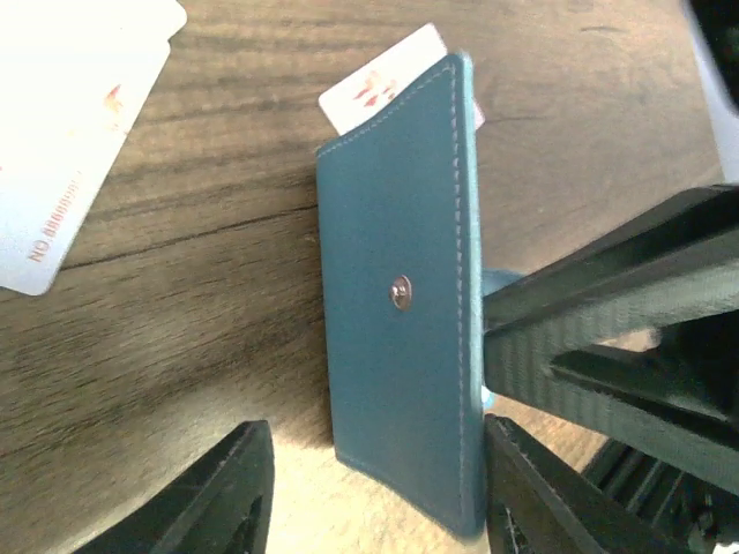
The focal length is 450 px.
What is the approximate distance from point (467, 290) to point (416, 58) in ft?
0.493

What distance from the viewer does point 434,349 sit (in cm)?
10.7

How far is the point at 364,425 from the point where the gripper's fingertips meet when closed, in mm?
41

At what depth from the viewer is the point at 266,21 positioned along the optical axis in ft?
0.532

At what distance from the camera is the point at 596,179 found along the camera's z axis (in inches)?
11.75

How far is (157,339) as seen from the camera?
0.129 meters

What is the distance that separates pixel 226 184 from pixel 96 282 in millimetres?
49

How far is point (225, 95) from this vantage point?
0.150 meters

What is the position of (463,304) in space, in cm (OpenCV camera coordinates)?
(2.0, 0.5, 10.0)

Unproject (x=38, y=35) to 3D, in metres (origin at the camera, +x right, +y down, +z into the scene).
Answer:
(-0.089, -0.065, 0.119)

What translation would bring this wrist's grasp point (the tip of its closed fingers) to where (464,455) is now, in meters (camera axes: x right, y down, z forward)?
(0.019, 0.003, 0.003)

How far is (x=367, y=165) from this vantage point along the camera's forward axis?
0.127 m

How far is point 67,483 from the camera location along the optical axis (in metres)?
0.112

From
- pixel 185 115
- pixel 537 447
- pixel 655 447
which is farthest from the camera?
pixel 185 115

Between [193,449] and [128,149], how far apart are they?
0.089 meters

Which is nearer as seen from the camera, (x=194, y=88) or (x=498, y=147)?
(x=194, y=88)

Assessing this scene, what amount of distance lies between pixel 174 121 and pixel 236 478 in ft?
0.364

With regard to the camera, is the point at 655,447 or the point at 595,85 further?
the point at 595,85

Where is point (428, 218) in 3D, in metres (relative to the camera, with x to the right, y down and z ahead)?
(0.013, -0.015, 0.107)

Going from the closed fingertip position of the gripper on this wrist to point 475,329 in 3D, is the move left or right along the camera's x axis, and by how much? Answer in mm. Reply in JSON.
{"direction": "right", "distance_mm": 21}

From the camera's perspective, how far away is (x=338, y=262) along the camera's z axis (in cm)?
14.4

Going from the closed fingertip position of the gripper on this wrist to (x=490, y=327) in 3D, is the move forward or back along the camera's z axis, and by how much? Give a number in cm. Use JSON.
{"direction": "forward", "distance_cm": 3.8}

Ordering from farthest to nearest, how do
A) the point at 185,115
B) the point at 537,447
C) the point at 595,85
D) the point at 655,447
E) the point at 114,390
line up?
the point at 595,85 > the point at 185,115 > the point at 114,390 > the point at 655,447 > the point at 537,447

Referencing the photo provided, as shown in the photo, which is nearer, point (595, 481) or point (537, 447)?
point (537, 447)

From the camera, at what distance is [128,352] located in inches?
4.87

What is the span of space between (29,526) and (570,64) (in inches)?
13.78

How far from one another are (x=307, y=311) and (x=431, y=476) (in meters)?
0.073
